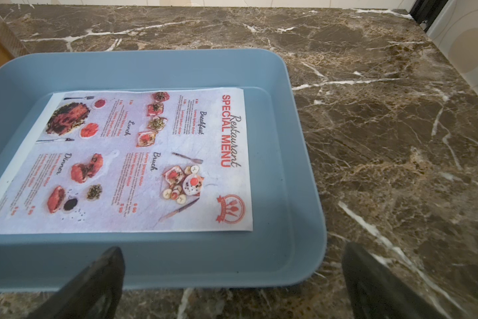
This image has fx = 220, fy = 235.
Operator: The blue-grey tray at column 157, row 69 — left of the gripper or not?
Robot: yes
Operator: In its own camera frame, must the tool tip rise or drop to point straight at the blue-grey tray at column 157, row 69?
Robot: up
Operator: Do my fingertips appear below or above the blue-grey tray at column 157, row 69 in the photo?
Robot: below
